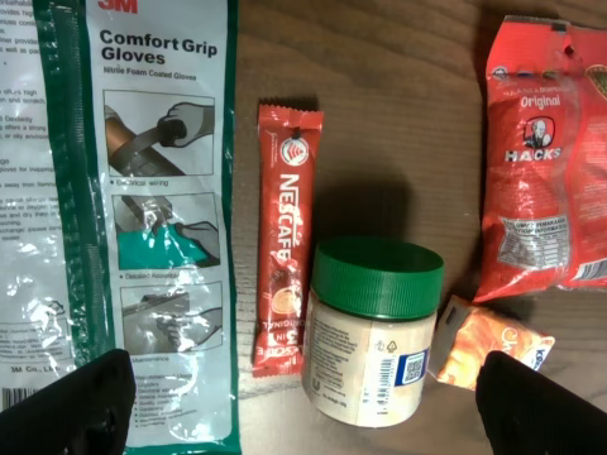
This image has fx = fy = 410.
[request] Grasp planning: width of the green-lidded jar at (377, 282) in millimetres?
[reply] 60
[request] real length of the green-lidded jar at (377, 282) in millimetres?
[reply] 97
